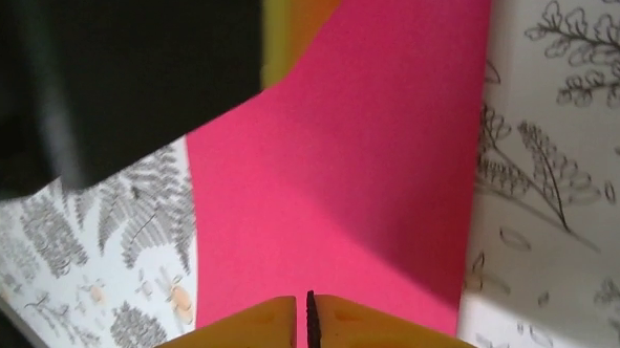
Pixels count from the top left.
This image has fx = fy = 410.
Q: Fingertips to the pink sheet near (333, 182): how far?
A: 3.5 centimeters
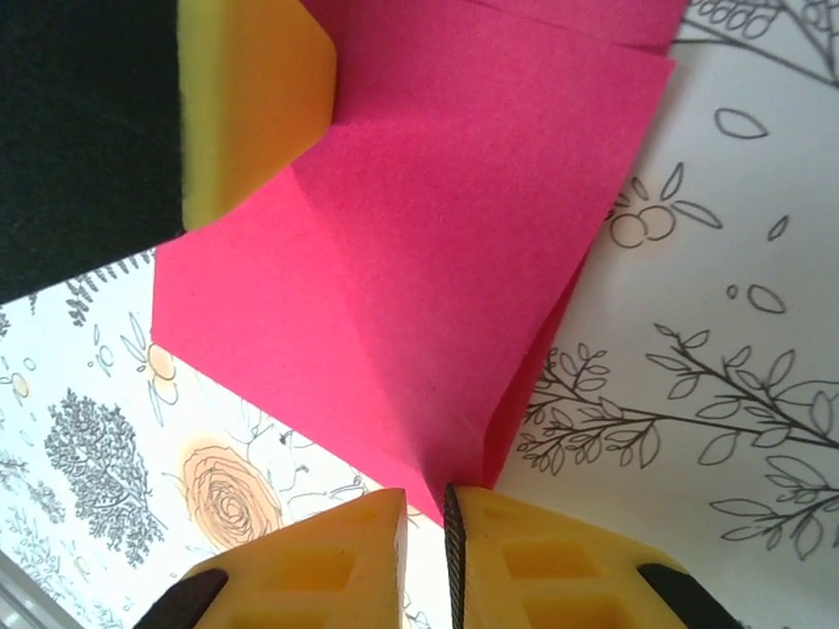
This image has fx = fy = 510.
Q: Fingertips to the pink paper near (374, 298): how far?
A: 4.0 centimeters
